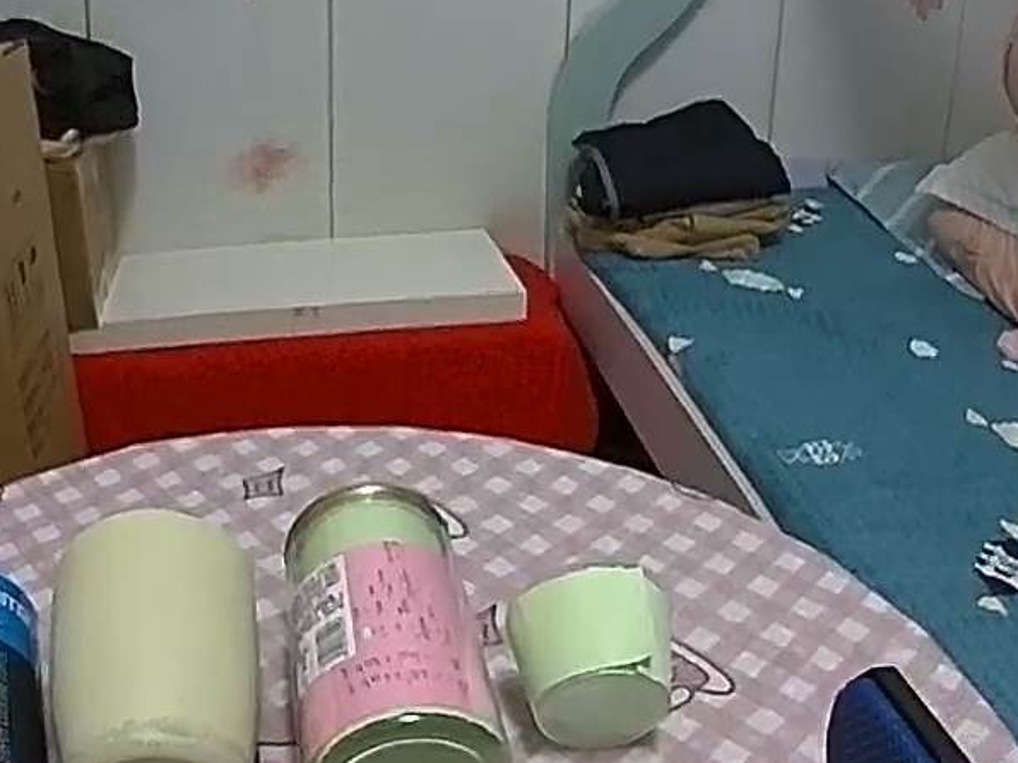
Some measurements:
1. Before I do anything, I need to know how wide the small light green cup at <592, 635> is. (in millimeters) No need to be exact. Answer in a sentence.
From the image, the width of the small light green cup at <592, 635> is estimated at 54mm.
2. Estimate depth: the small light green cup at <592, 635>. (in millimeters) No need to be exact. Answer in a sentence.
The small light green cup at <592, 635> sits 354mm from the camera.
